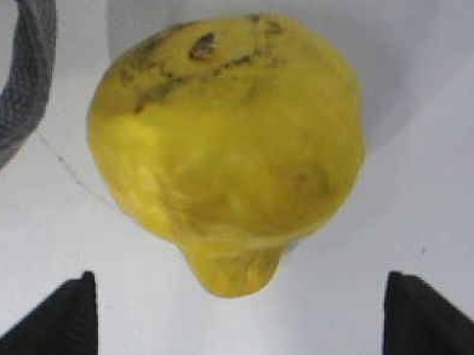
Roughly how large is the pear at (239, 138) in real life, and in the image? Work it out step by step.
True span ≈ 6.6 cm
Edge pixels: (139, 43), (327, 222)
Apparent span = sqrt((327 - 139)^2 + (222 - 43)^2) = 260 px
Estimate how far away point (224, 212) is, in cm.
13.8
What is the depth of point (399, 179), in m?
0.205
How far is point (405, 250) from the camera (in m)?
0.212
